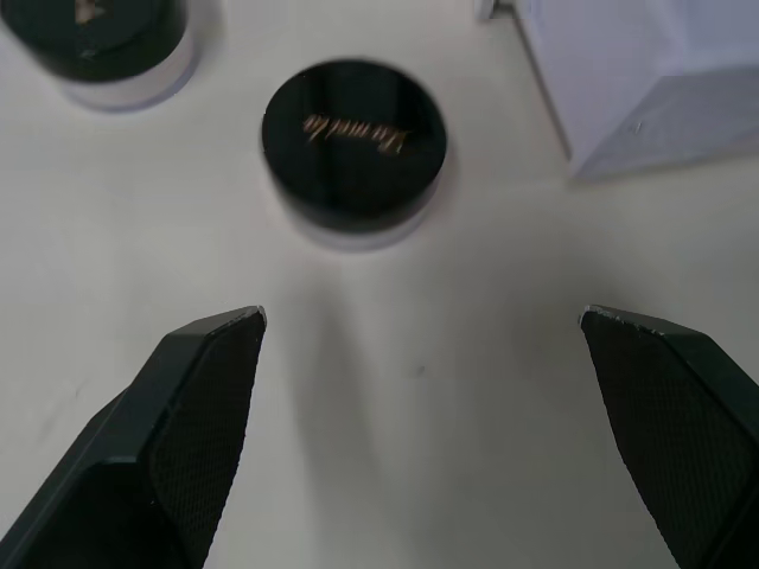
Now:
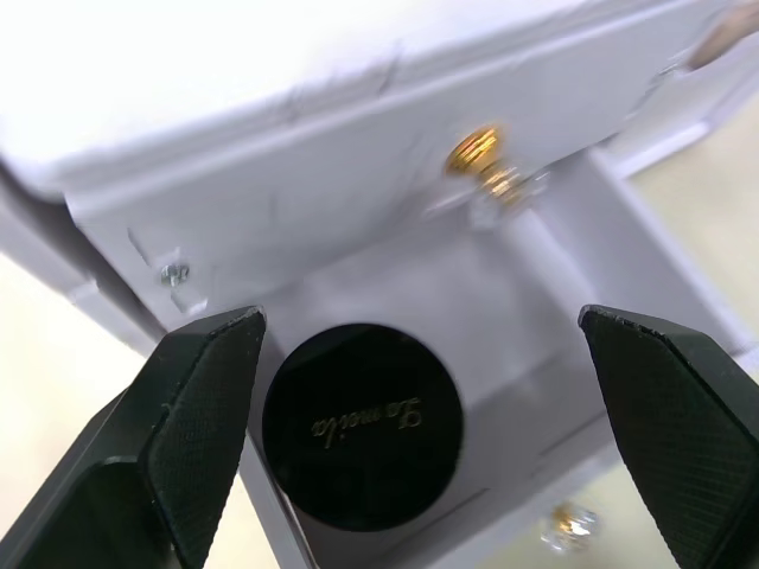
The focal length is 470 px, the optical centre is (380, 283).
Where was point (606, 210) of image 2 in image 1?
out of view
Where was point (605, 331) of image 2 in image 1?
on the gripper
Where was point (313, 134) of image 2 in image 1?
out of view
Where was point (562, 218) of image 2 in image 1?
out of view
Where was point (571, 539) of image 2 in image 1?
out of view
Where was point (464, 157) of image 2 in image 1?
out of view
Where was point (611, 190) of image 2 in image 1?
out of view
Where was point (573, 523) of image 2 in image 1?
out of view
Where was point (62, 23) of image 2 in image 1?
out of view
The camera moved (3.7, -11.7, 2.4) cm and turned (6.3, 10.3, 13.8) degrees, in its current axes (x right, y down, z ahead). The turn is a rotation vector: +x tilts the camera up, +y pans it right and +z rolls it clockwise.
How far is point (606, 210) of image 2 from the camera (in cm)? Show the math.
In image 1: out of view, so can't triangulate
Depth ≈ 16.0 cm
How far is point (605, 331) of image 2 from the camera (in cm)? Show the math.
In image 1: it moves with the camera, so can't triangulate
Depth ≈ 9.1 cm
